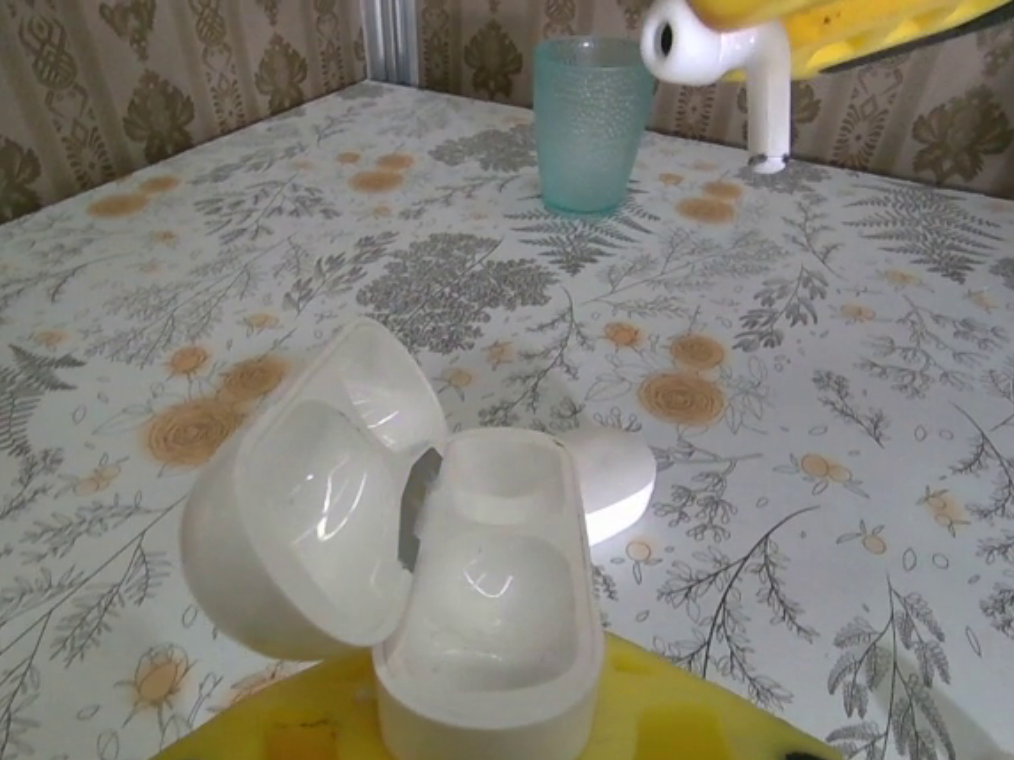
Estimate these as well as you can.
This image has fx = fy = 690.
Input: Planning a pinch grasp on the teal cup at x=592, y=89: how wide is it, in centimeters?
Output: roughly 6.9 cm
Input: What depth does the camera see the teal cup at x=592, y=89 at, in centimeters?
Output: Somewhere near 40.2 cm.
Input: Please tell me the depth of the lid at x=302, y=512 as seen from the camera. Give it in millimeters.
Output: It's about 65 mm away.
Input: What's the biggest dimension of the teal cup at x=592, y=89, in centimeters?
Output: close to 11.2 cm
